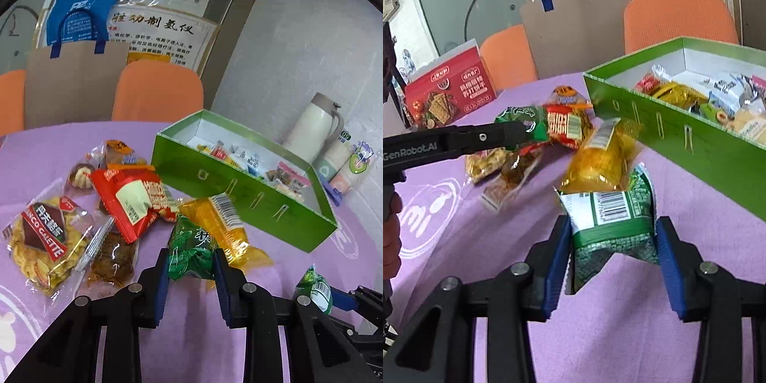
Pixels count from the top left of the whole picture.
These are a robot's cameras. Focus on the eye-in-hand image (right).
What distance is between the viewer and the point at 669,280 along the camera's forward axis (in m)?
0.083

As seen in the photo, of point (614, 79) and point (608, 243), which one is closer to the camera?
point (608, 243)

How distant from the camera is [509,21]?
0.994 meters

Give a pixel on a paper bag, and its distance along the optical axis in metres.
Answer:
(576, 28), 0.695 metres

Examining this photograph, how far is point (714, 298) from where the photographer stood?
5.9cm

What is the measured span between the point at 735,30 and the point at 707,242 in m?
0.688

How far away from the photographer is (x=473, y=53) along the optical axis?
0.475 meters

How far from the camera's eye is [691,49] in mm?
310

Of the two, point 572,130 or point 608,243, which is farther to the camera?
point 572,130

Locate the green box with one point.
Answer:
(702, 149)

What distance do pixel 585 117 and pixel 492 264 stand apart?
0.654 ft

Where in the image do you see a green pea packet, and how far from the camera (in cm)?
(611, 225), 11.0 cm

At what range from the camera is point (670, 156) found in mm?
220

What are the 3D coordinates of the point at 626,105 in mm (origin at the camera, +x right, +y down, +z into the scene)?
(53, -89, 236)

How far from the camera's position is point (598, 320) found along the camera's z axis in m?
0.147

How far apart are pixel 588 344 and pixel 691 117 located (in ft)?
0.580

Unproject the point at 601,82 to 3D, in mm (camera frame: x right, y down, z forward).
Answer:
(28, -123, 253)

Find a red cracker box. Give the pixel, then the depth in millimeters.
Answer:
(450,95), 494 millimeters

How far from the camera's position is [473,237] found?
24.0 cm

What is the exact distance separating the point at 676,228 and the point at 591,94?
0.208 m
